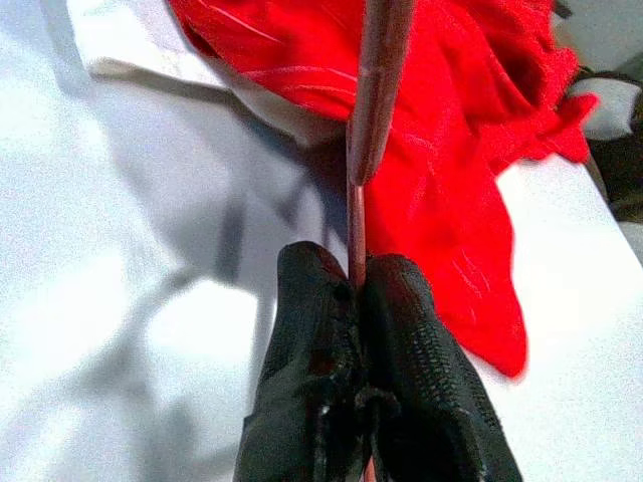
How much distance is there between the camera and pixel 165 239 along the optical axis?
0.138m

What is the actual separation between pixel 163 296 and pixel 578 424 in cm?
25.0

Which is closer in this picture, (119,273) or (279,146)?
(119,273)

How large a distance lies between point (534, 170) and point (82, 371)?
38.6 cm

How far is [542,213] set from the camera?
34.1 cm

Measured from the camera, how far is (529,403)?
0.724ft

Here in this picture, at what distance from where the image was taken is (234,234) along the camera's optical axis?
15.7cm

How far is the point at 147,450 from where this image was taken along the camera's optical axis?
0.108 meters

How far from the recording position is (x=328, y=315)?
0.069 metres

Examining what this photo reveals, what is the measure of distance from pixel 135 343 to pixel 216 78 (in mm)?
112

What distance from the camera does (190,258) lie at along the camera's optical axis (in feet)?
0.462

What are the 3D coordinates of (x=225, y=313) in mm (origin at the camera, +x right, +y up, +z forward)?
(-32, -27, 139)

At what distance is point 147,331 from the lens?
0.122 metres

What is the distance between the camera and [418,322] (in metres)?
0.067

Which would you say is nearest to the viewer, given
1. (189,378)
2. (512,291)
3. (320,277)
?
(320,277)

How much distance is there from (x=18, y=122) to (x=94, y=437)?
0.098 m

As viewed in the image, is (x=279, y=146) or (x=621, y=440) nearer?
(x=279, y=146)

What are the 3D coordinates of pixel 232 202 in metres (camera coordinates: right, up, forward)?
(-0.035, 0.013, 0.163)

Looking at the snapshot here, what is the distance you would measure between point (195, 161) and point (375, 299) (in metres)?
0.110

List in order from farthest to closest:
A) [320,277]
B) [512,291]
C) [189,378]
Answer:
[512,291] > [189,378] > [320,277]

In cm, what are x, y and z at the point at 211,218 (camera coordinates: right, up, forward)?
(-4.1, 0.7, 15.3)

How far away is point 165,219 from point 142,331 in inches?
1.58

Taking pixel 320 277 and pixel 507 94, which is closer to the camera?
pixel 320 277
